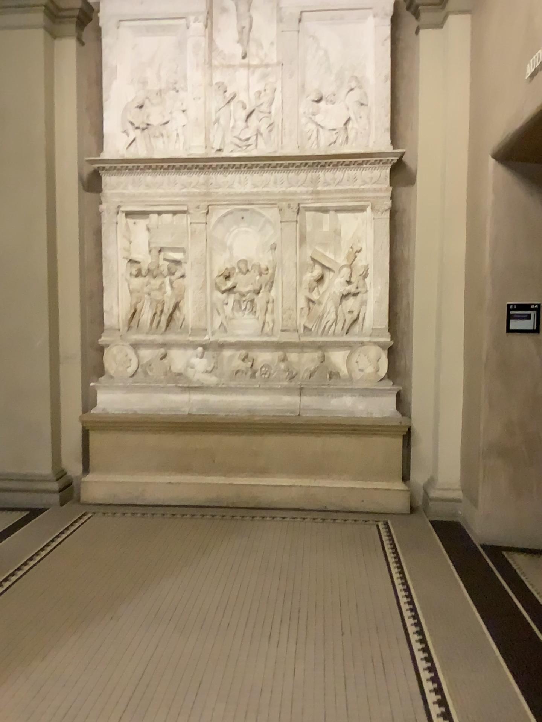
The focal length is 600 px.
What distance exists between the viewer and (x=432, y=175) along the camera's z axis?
4.98m

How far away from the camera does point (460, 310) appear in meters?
4.68

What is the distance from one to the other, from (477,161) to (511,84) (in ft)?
2.75

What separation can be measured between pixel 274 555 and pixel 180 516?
1.05m

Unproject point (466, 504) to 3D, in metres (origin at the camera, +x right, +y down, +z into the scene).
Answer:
(1.51, 1.14, 4.68)

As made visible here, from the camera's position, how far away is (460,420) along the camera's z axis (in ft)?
15.6

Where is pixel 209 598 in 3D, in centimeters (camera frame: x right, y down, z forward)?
(-35, 134, 337)

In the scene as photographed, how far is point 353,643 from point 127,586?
1.37 meters

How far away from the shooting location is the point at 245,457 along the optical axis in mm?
4984

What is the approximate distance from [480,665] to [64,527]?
3018mm

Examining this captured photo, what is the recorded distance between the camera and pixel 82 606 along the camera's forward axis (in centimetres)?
326

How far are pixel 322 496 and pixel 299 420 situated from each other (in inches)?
25.4

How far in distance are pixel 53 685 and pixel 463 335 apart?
3515 mm

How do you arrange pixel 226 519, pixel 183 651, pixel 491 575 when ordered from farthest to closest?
pixel 226 519
pixel 491 575
pixel 183 651

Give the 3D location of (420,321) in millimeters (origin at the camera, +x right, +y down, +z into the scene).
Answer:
(1233, -310, 4988)

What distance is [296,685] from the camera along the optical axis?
2568 millimetres

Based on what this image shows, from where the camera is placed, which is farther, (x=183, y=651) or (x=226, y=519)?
(x=226, y=519)

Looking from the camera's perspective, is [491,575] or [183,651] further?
[491,575]

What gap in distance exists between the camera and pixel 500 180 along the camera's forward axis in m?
4.10

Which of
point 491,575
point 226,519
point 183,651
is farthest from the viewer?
point 226,519

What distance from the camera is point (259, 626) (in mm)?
3062

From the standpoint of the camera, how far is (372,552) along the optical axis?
13.2 feet
